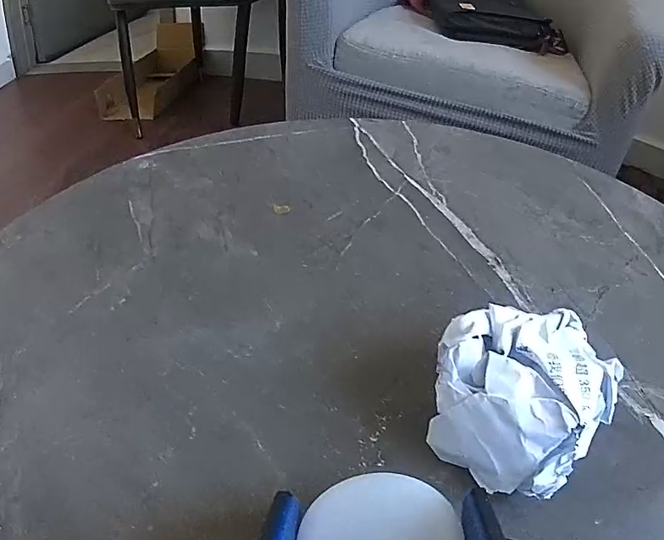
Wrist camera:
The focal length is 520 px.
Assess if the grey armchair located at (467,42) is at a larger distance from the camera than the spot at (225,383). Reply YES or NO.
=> YES.
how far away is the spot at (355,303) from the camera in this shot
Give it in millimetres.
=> 183 mm.
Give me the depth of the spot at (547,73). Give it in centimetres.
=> 87.8 cm.
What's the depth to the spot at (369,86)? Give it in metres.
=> 0.938 m.
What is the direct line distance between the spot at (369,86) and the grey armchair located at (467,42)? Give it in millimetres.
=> 224 mm.
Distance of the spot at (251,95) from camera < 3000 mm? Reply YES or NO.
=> YES.
